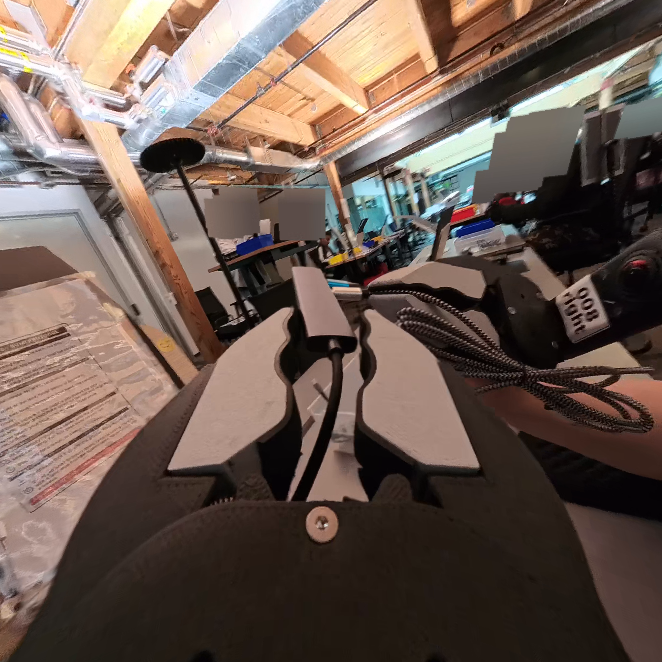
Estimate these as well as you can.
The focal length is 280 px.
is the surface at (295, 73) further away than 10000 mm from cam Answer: No
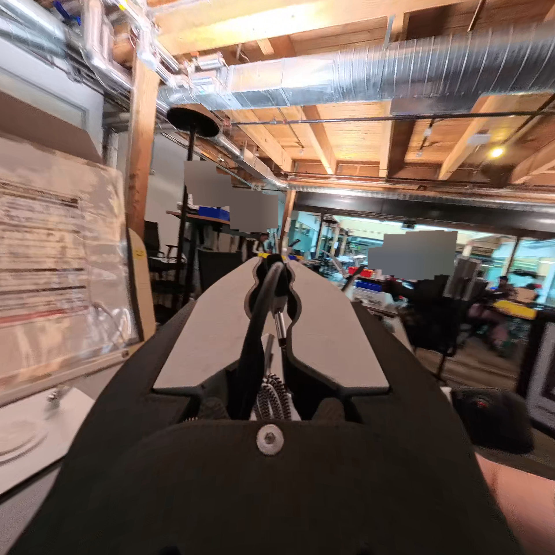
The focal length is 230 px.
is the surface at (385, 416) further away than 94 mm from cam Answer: No
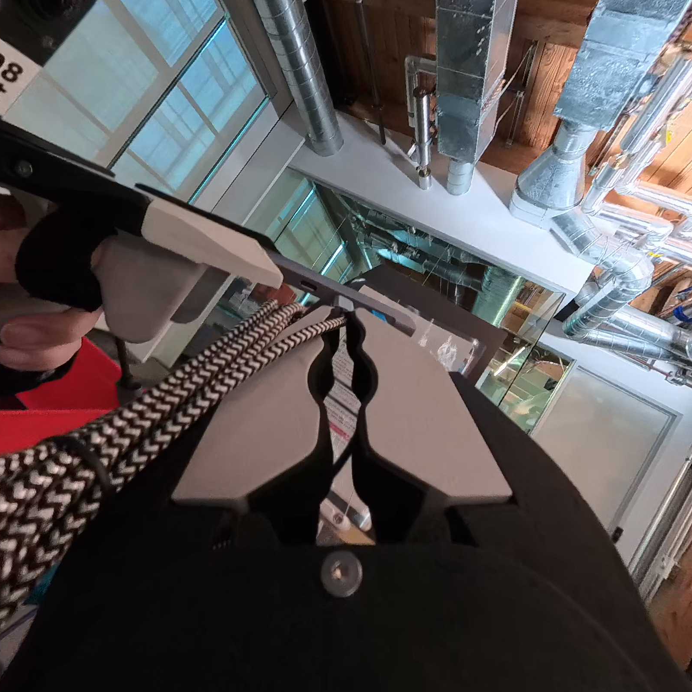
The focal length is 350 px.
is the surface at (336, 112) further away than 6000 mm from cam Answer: No
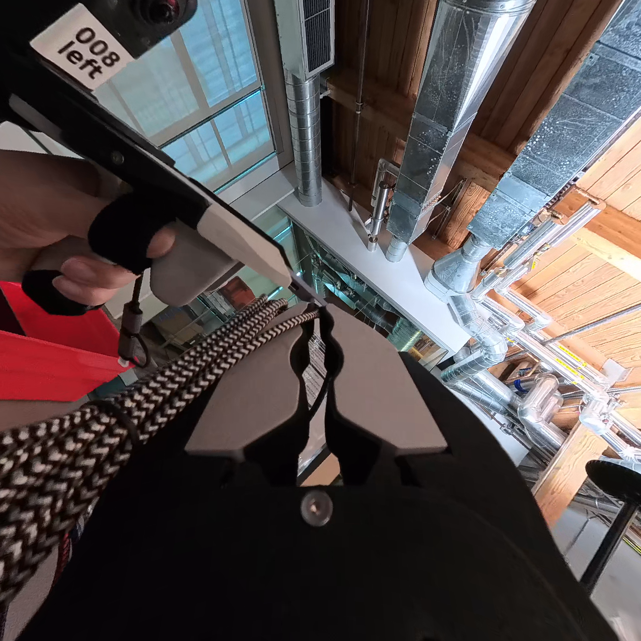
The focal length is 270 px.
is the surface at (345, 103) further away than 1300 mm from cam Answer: Yes
